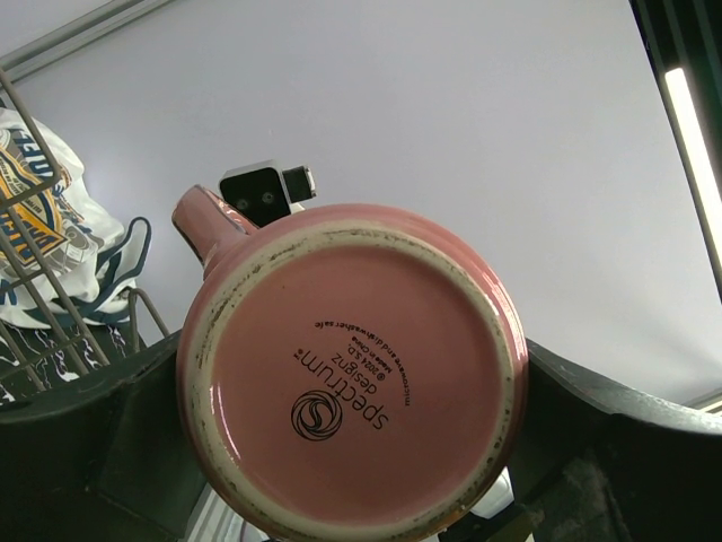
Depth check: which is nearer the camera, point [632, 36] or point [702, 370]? point [632, 36]
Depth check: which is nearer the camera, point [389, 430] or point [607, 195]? point [389, 430]
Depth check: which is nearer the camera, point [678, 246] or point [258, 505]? point [258, 505]
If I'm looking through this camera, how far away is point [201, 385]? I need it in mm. 98
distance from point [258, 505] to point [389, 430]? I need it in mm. 34
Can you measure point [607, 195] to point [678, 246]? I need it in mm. 161
